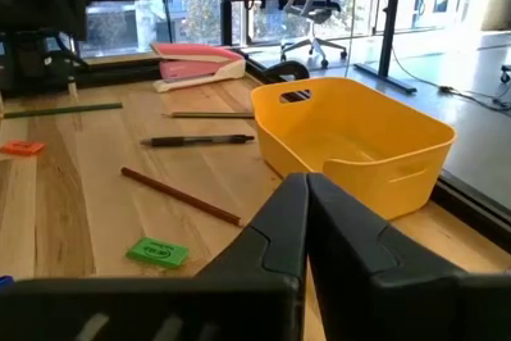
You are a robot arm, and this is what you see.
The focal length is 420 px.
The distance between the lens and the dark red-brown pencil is 45.4 centimeters.
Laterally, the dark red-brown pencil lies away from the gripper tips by 16.2 centimeters left.
